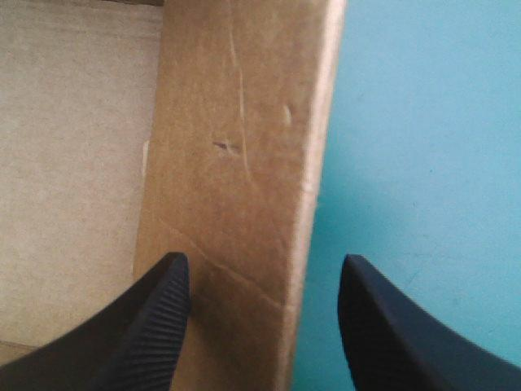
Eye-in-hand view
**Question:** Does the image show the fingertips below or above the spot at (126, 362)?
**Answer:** Above.

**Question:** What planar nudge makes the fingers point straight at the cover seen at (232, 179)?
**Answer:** 9 millimeters left, 33 millimeters up.

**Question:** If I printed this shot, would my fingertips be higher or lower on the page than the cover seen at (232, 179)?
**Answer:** Lower.

